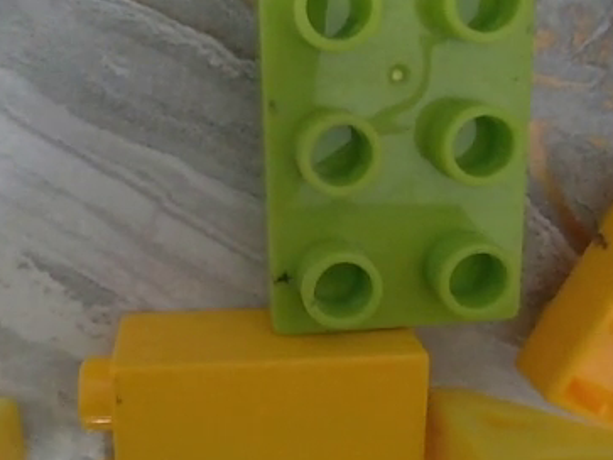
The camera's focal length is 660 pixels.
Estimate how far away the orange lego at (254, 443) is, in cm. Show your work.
Physical size ≈ 3.8 cm
Endpoints: (113, 443), (424, 443)
Size in the image = 424 - 113 = 311 px
Depth = focal length × physical size / size in the image = 660 × 3.8 / 311 = 8.1 cm
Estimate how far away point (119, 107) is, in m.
0.085
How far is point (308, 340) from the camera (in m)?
0.081
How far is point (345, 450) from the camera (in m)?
0.080
